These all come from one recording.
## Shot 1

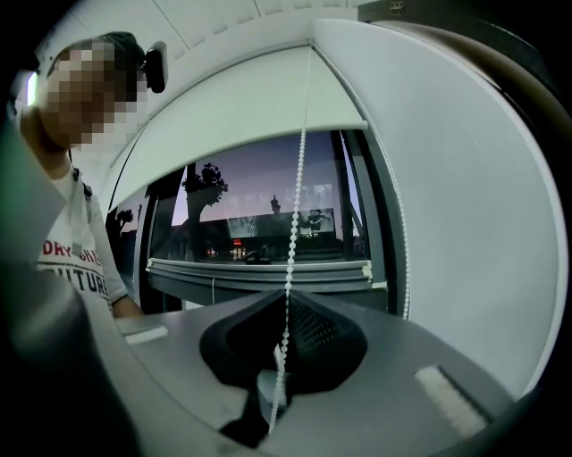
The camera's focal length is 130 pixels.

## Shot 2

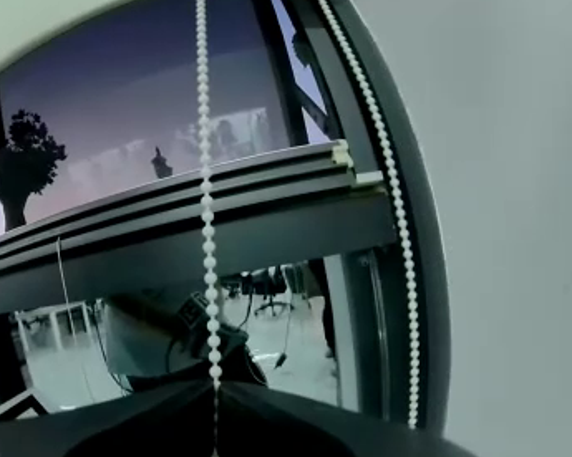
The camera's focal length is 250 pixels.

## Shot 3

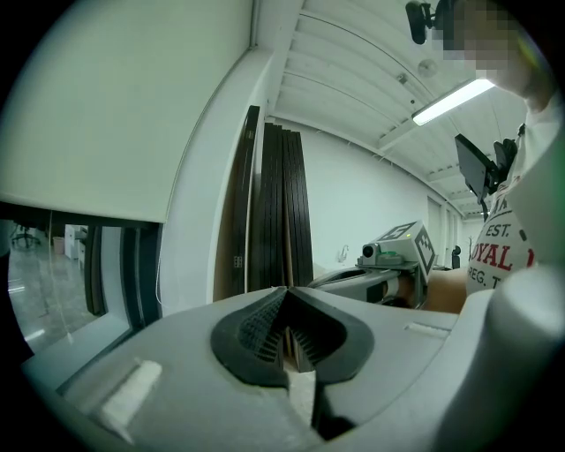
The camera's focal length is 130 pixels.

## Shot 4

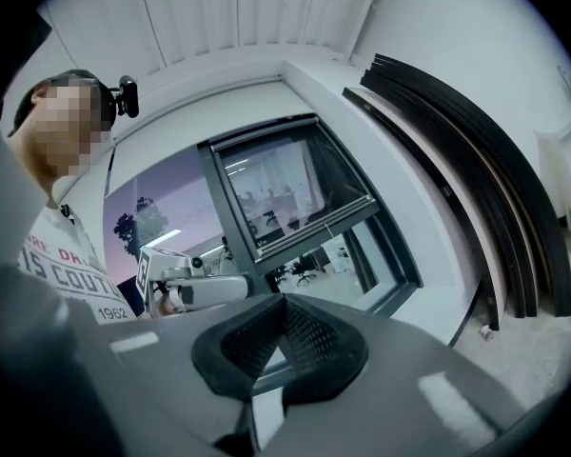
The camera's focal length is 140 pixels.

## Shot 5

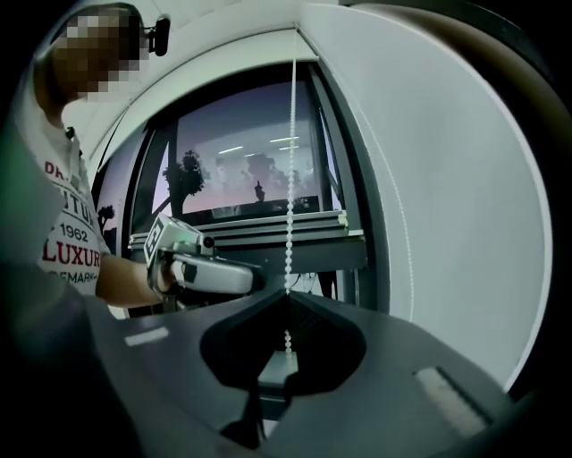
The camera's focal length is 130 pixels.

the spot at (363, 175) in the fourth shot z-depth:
86 cm
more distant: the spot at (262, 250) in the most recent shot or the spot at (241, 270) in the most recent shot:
the spot at (262, 250) in the most recent shot
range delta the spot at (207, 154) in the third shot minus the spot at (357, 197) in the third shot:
-131 cm
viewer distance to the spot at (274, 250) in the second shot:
29 cm
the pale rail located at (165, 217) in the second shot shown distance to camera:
27 cm
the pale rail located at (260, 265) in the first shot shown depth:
32 cm
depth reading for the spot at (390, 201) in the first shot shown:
24 cm
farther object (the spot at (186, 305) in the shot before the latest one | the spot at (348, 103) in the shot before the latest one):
the spot at (348, 103) in the shot before the latest one
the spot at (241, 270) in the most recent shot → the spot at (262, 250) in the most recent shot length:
19 cm
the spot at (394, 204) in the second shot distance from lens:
31 cm
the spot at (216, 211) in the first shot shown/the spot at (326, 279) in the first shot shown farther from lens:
the spot at (216, 211) in the first shot shown
